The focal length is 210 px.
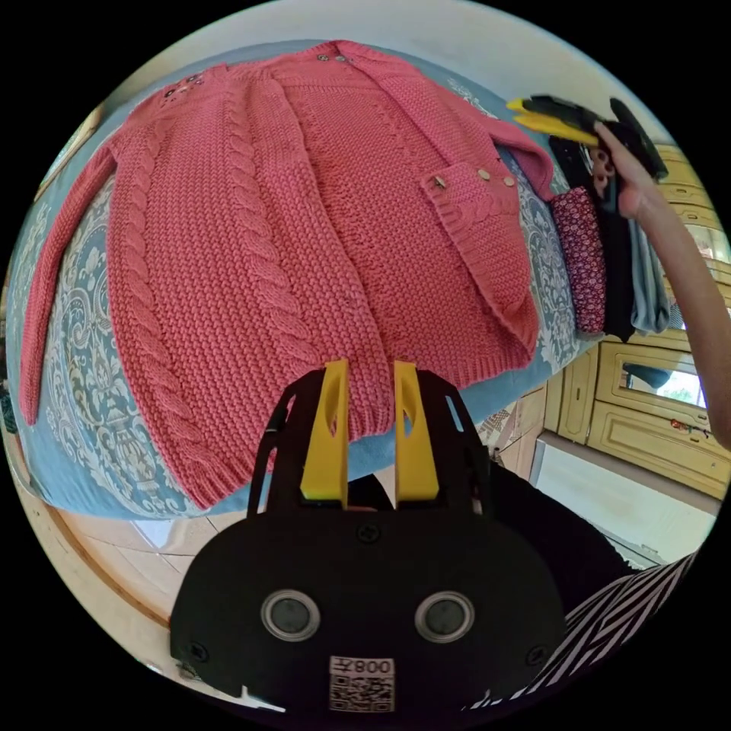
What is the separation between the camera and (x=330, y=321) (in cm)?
20.5

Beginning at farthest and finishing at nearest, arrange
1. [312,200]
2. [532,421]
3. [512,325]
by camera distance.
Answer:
[532,421] → [512,325] → [312,200]

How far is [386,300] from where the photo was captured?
21.7 centimetres

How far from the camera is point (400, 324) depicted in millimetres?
227

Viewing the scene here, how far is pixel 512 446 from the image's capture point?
1.35m

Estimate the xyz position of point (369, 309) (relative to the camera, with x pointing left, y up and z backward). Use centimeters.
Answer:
(0.0, 6.3, -21.0)

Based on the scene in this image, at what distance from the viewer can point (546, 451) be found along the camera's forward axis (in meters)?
1.37

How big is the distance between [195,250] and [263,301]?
3.96 inches

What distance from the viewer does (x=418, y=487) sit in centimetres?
6.4

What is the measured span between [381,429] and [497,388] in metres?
0.22

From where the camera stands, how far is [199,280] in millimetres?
158

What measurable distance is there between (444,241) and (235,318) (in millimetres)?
254

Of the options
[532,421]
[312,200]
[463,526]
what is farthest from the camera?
[532,421]

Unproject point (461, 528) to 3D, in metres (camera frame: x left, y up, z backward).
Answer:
(-0.026, -0.044, -0.046)

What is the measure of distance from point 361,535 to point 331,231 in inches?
9.28

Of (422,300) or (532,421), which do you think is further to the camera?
(532,421)

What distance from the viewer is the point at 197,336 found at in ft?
0.54

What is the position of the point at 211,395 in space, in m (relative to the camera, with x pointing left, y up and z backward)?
(0.159, -0.024, -0.179)

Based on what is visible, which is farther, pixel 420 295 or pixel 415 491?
pixel 420 295

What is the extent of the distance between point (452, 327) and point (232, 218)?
28.0 centimetres

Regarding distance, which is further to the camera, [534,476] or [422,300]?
[534,476]

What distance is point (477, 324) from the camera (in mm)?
262

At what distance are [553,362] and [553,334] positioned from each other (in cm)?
6.2
